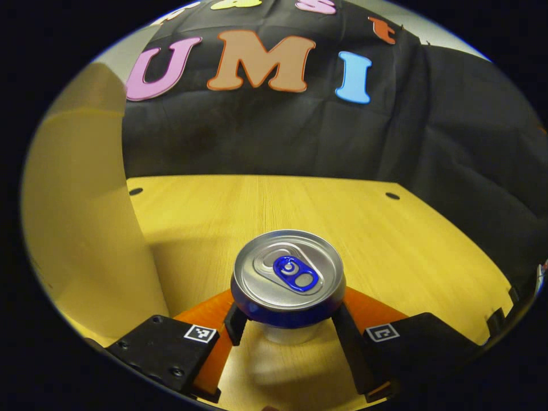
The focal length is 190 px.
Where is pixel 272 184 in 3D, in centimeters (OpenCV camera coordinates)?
(-0.5, -7.1, 53.7)

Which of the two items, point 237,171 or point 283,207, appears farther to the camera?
point 237,171

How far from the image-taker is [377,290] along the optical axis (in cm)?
20.0

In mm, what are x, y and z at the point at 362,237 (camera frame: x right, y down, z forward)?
(173, 71, 319)

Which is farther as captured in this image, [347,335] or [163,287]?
[163,287]

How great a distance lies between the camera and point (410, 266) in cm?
23.8

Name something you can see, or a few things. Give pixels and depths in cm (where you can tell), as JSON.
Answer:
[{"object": "table", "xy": [410, 245], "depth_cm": 29.1}, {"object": "can", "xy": [289, 279], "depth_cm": 8.8}, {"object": "bin", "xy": [85, 228]}]

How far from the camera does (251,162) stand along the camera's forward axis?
0.621 m

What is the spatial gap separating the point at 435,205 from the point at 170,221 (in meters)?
0.932

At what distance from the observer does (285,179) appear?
58.0 centimetres

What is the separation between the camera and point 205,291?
196mm

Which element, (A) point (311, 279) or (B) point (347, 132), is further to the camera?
(B) point (347, 132)

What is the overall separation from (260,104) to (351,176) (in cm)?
44.5

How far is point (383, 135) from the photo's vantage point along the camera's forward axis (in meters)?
0.519

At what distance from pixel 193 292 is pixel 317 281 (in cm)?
18.4

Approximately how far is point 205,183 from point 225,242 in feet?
0.970

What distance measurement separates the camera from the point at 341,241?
0.999 ft

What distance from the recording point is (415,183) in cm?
54.9
